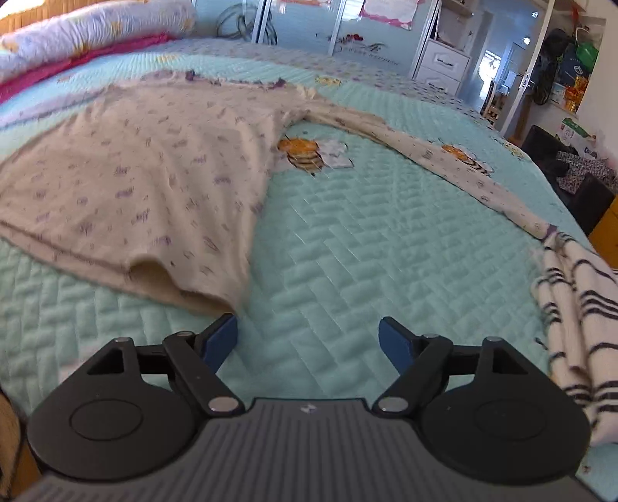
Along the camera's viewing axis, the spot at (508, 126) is 1995 millimetres out.
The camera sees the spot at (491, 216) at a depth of 332 millimetres.
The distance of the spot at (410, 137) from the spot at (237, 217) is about 339 millimetres.
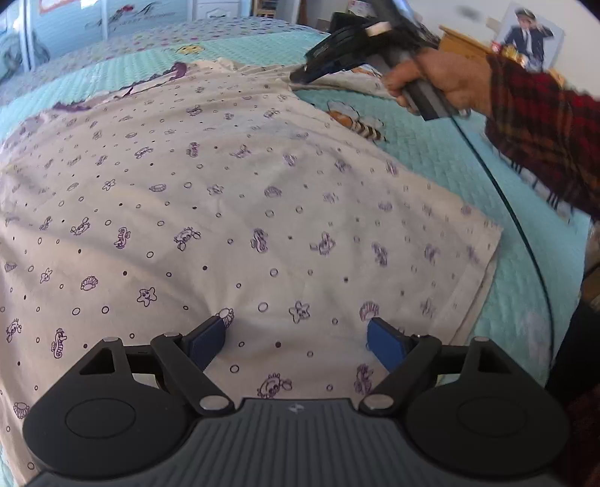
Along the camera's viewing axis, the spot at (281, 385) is 124 millimetres out.
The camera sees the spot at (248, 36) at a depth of 603 millimetres.
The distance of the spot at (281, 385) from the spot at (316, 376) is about 18 millimetres.
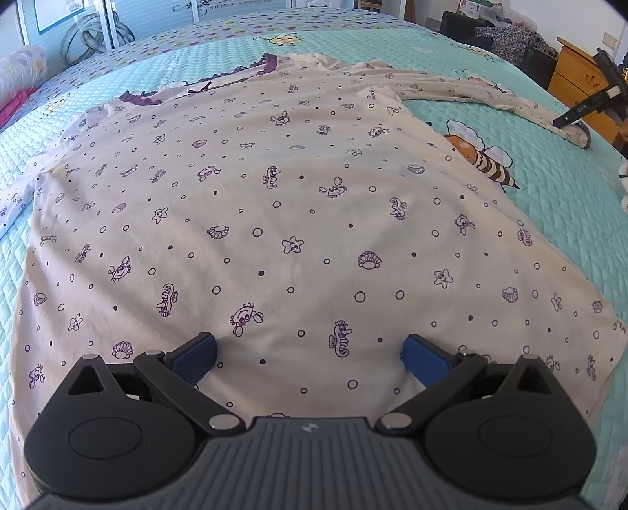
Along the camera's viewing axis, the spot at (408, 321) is 136 millimetres out.
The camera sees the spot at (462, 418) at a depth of 56 millimetres.
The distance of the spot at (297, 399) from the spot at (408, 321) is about 65 millimetres.
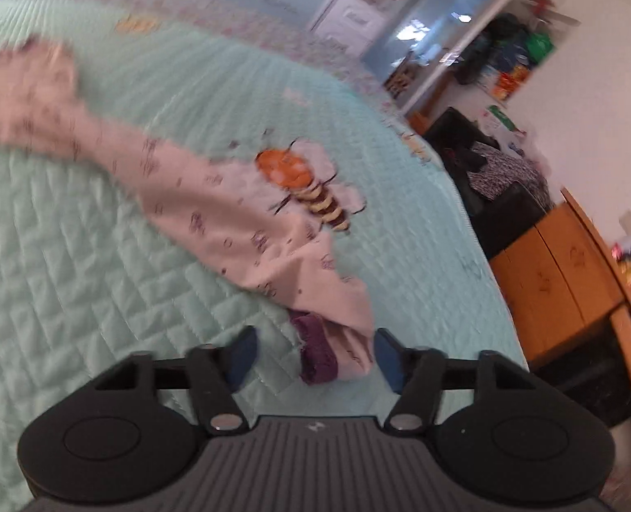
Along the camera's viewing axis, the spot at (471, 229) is 438 millimetres out.
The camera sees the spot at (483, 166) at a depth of 1258 millimetres.
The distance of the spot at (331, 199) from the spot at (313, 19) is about 1921 millimetres.
